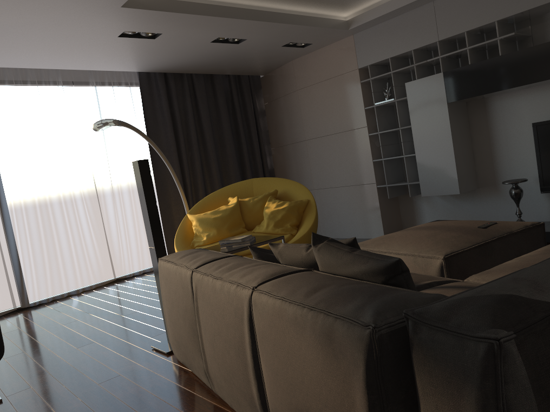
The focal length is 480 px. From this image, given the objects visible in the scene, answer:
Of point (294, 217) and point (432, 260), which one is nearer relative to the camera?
point (432, 260)

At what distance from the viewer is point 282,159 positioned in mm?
7284

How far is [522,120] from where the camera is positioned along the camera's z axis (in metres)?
4.55

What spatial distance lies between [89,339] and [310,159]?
372 cm

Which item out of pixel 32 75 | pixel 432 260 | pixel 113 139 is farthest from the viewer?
pixel 113 139

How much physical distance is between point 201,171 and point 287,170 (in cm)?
132

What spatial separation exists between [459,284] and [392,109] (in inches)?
157

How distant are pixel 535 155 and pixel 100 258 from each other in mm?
5090

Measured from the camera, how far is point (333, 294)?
1390 mm

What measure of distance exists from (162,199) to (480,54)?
4130 millimetres

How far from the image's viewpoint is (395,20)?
508cm

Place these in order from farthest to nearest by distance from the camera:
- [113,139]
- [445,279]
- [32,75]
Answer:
[113,139] → [32,75] → [445,279]

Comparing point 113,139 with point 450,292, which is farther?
point 113,139

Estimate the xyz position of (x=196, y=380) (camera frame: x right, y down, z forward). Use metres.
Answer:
(-0.42, 0.96, 2.68)

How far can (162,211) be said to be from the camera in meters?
6.23

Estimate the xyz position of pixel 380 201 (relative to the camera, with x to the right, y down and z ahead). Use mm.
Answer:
(1295, -50, 5766)

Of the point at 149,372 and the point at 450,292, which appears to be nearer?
the point at 450,292

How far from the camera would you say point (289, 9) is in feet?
16.3

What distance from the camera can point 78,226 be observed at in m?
5.91

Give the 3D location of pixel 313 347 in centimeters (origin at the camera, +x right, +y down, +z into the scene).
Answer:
(11, 40, 135)

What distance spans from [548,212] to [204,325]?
3.84m

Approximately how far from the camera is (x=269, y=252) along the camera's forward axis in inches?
93.2

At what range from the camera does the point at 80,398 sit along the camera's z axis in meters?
2.77
